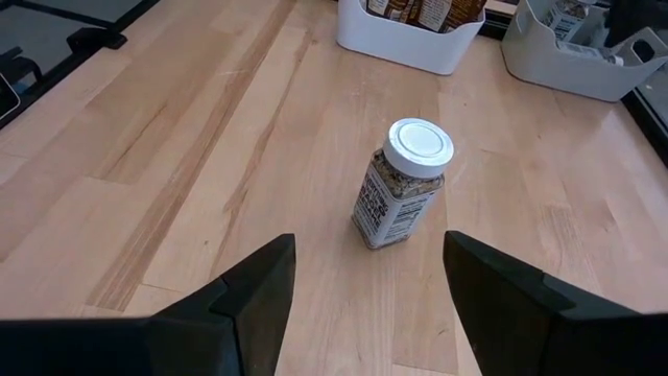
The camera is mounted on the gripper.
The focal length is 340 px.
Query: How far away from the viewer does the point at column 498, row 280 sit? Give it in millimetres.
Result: 75 millimetres.
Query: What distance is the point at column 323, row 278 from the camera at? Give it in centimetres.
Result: 26.5 centimetres.
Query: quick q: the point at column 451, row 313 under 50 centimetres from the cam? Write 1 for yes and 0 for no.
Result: 1
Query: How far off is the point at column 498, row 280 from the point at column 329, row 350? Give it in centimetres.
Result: 18.6 centimetres.
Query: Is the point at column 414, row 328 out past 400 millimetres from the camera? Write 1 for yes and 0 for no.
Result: 0
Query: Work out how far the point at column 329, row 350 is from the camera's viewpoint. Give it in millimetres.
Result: 232 millimetres.
